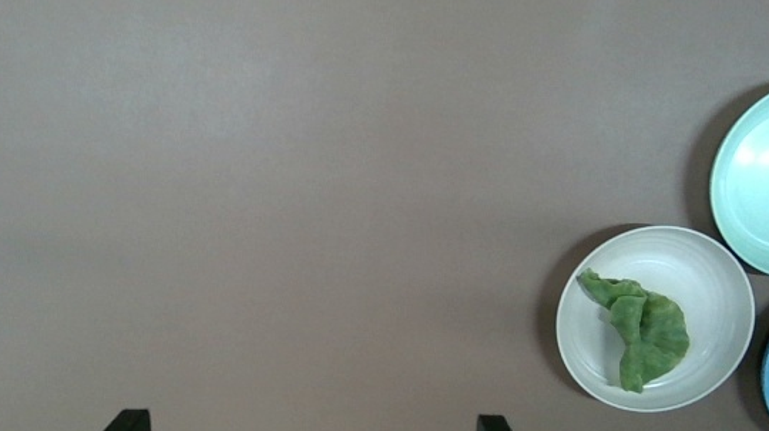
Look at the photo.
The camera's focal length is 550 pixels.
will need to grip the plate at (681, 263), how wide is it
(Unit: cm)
19.7 cm

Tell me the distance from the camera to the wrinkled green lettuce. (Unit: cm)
56.1 cm

